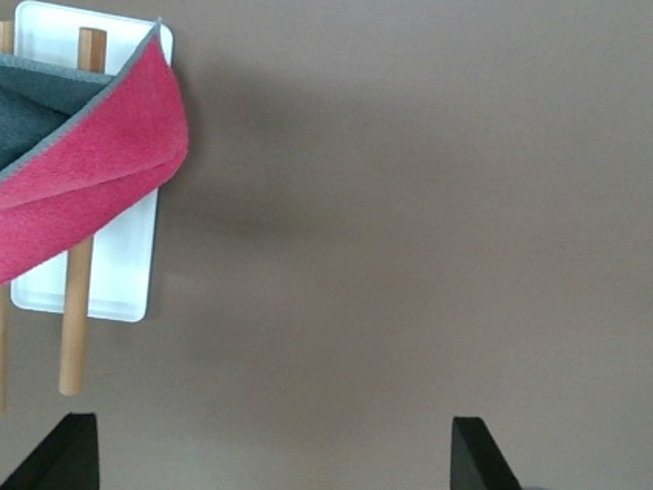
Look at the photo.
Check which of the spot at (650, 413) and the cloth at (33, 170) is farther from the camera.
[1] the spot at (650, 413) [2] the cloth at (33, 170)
[1] the spot at (650, 413)
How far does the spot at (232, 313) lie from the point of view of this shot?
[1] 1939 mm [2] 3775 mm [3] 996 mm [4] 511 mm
[4] 511 mm
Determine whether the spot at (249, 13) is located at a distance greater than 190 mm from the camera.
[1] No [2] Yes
[2] Yes
